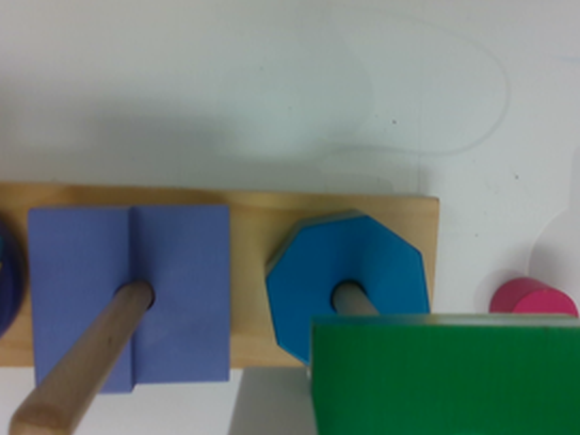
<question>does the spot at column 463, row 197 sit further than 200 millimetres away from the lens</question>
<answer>Yes.</answer>
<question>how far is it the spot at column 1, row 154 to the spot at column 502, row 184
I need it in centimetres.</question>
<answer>Around 24.4 centimetres.</answer>
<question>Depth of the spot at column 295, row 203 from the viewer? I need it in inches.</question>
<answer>12.2 inches from the camera.</answer>
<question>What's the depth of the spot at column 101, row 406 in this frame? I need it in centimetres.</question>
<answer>32.9 centimetres or so.</answer>
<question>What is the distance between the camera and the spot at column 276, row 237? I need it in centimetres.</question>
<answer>Somewhere near 30.9 centimetres.</answer>
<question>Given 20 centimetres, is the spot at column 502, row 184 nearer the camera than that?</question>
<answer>No.</answer>
